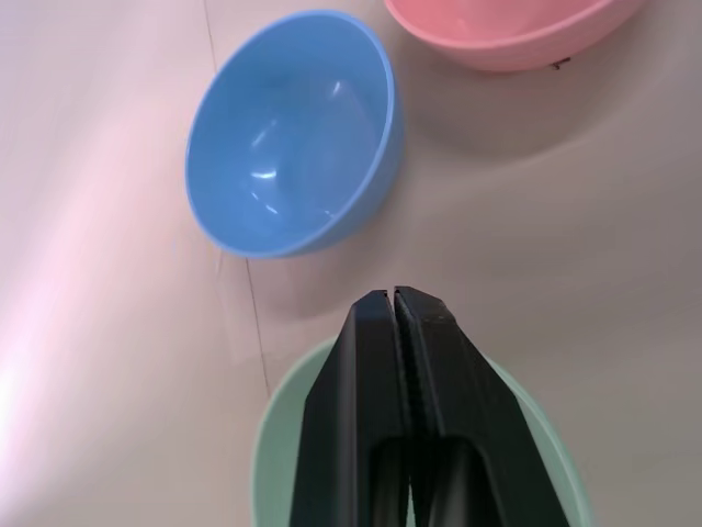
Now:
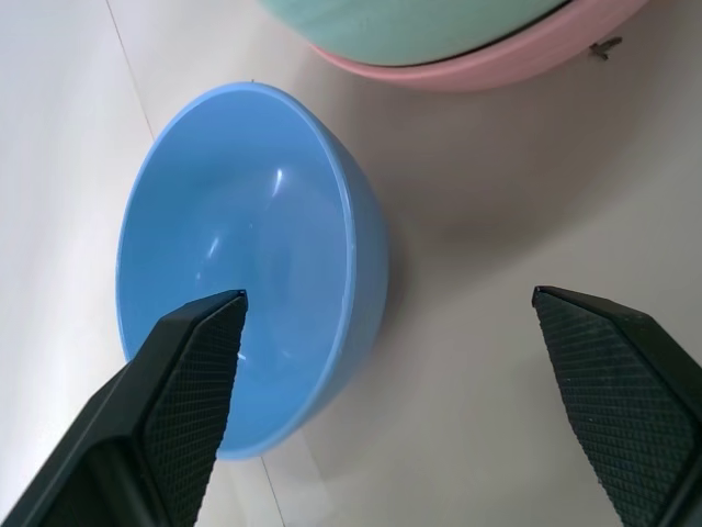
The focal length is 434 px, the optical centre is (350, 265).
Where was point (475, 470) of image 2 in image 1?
hidden
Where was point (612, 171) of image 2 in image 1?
[537, 148]
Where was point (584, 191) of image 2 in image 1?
[517, 158]
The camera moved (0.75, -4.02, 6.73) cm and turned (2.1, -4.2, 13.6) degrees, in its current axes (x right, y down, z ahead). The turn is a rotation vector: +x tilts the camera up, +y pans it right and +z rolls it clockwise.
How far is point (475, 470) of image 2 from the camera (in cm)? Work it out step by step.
Same point in image 1: hidden, so can't triangulate
Depth ≈ 14.9 cm
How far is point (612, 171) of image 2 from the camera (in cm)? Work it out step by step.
Same point in image 1: (537, 148)
Lens distortion: small
Corrected for the turn = (537, 148) rotated by (-2.1, 4.2, -13.6) degrees = (541, 116)
Parallax in x = 541 - 612 = -71 px
Pixels from centre = 541 - 350 = 191 px
Depth = (focal length * move right - pixels from centre * move ahead) / parallax = (434 * 0.75 - 191 * 6.73) / (-71) = (325.5 - 1285.43) / (-71) = -959.93 / (-71) = 13.5 cm
